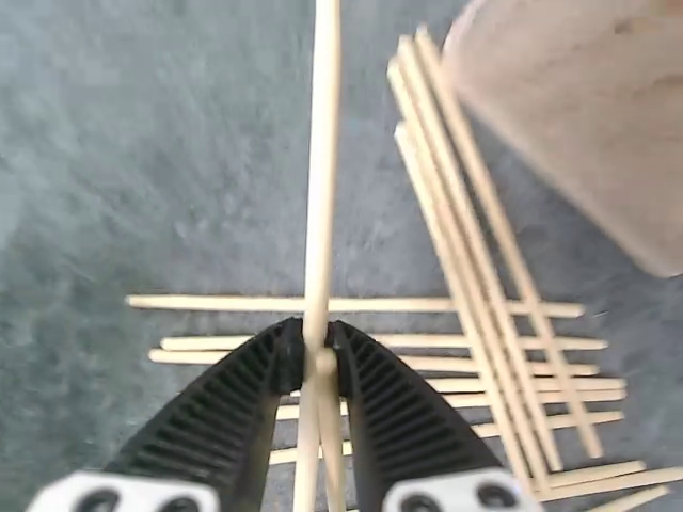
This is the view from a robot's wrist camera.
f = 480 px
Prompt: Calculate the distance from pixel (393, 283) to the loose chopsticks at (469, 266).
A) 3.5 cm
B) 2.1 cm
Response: A

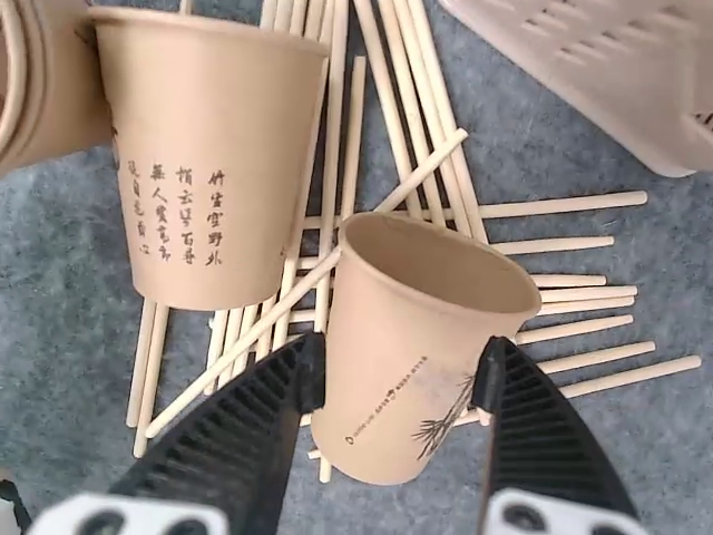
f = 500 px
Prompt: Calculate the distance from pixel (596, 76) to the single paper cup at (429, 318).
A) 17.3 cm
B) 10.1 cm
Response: B

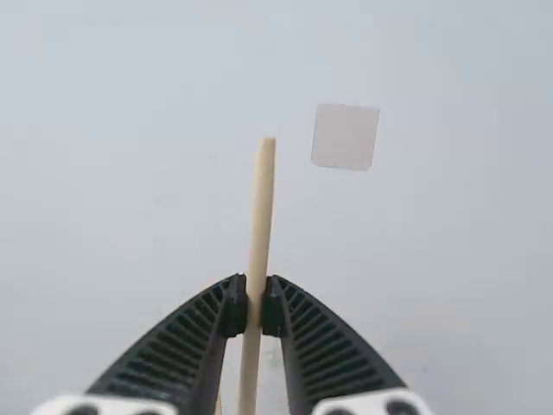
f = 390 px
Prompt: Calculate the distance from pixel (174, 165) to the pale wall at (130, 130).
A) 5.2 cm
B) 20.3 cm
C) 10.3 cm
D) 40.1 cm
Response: A

